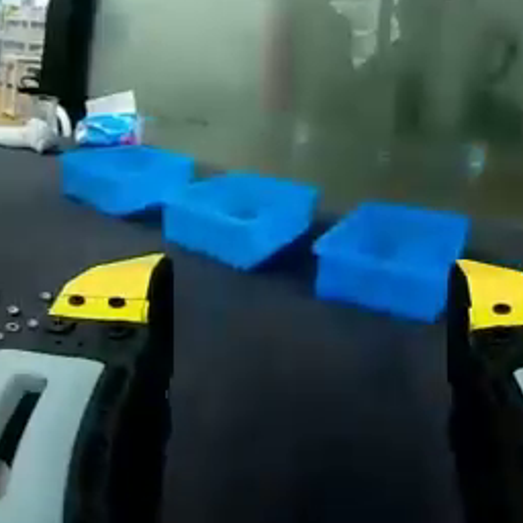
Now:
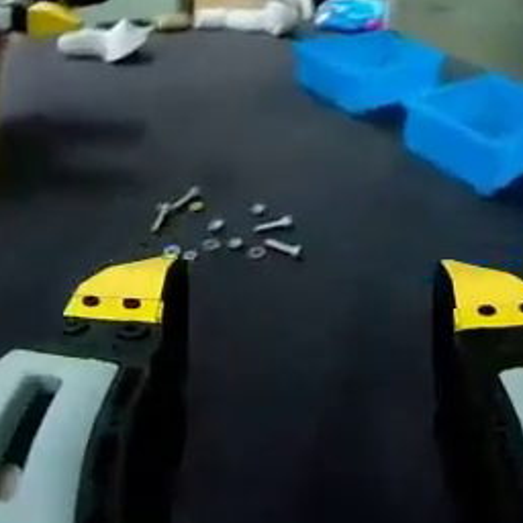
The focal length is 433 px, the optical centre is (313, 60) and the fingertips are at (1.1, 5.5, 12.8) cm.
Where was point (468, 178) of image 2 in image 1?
[227, 259]
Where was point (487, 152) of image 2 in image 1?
[242, 232]
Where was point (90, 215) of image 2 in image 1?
out of view
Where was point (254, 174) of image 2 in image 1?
[37, 267]
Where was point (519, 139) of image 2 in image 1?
[271, 219]
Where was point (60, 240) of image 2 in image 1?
out of view
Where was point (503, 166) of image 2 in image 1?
[259, 243]
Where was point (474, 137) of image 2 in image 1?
[230, 221]
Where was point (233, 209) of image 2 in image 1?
[24, 297]
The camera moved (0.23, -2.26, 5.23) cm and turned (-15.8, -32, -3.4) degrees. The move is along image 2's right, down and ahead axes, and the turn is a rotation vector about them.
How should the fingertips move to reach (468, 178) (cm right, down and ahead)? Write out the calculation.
In image 1: (227, 259)
Lens distortion: too large to triangulate
Depth ≈ 34.9 cm
Right of the camera ≈ 13.5 cm
Down from the camera ≈ 10.3 cm
From the fingertips = (right, down, depth) - fingertips = (13.5, 10.3, 34.9) - (1.1, 5.5, 12.8) = (12.4, 4.8, 22.1) cm
Is that point where the fingertips would close? no
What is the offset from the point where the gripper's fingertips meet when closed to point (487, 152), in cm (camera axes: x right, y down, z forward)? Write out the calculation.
In image 1: (242, 232)
Lens distortion: too large to triangulate
Depth ≈ 32.9 cm
Right of the camera ≈ 14.2 cm
Down from the camera ≈ 7.6 cm
From the fingertips = (right, down, depth) - fingertips = (14.2, 7.6, 32.9) - (1.1, 5.5, 12.8) = (13.1, 2.1, 20.1) cm
Is that point where the fingertips would close? no
